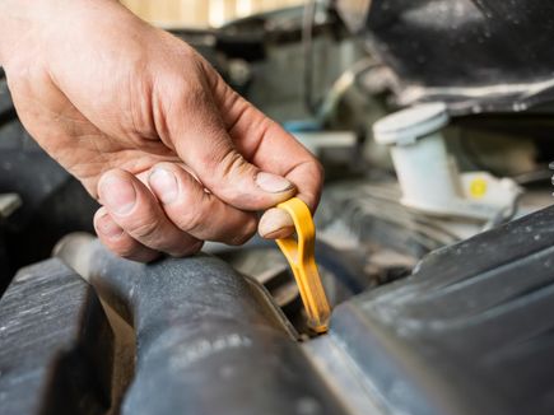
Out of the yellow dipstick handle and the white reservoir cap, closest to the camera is the yellow dipstick handle.
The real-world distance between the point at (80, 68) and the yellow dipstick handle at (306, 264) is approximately 6in.
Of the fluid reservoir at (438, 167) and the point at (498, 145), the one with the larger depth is the point at (498, 145).
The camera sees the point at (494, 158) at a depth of 26in.
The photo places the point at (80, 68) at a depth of 13in.
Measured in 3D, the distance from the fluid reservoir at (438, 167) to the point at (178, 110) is 8in.
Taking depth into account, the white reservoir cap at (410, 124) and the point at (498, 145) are 9in apart.
